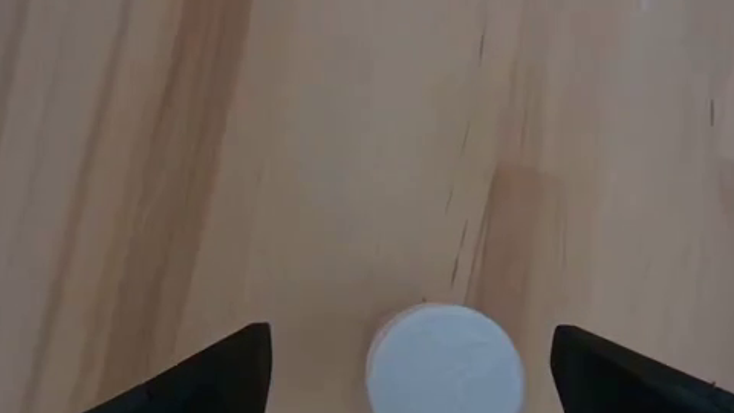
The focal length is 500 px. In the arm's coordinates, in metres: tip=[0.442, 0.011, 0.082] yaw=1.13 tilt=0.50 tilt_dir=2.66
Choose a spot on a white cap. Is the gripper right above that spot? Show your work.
White cap: at (445, 380)
Spot straight below the gripper: (417, 351)
Error right in the picture ≈ 0.007 m
Error up in the picture ≈ -0.007 m
Picture right, in the arm's axes = (cos(yaw), sin(yaw)) = (cos(1.13), sin(1.13)) = (0.427, 0.904)
Picture up, in the arm's axes = (-sin(yaw), cos(yaw)) = (-0.904, 0.427)
Move = error right * picture right + error up * picture up = 0.007 * (0.427, 0.904) + (-0.007) * (-0.904, 0.427) = (0.009, 0.003) m
New position = tip + move = (0.442, 0.011) + (0.009, 0.003) = (0.451, 0.014) m
Distance to move = sqrt(0.009^2 + 0.003^2) = 0.009 m
Lined up (within 0.02 m)? 0.009 < 0.02, so yes
